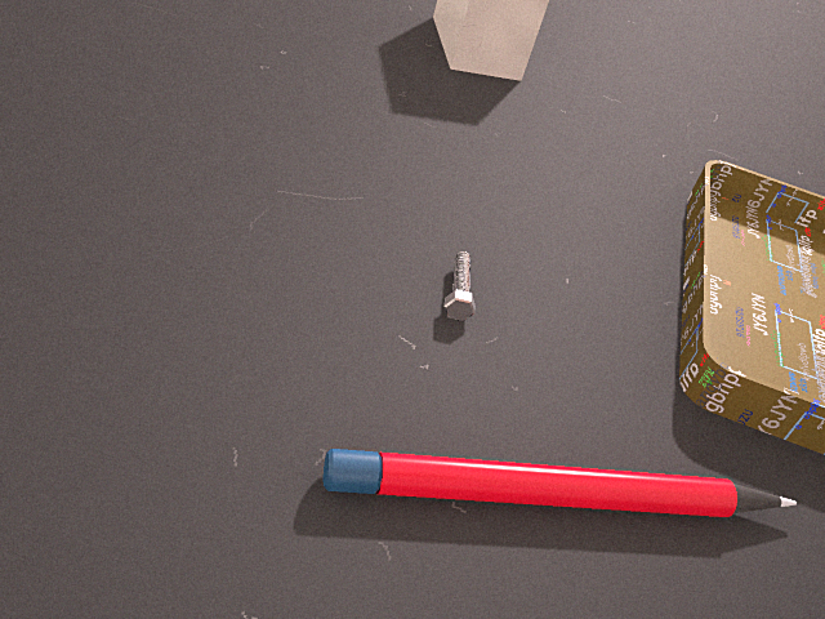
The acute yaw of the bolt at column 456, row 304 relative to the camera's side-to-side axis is 85 degrees.
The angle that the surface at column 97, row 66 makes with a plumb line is 90 degrees.
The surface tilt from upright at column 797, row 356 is 90 degrees.
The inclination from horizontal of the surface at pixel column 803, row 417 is 90 degrees.
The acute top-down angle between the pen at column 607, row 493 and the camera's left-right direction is 5 degrees.
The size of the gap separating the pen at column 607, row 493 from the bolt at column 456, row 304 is 0.064 metres.
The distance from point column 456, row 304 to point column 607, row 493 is 0.081 metres.
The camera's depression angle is 40 degrees.
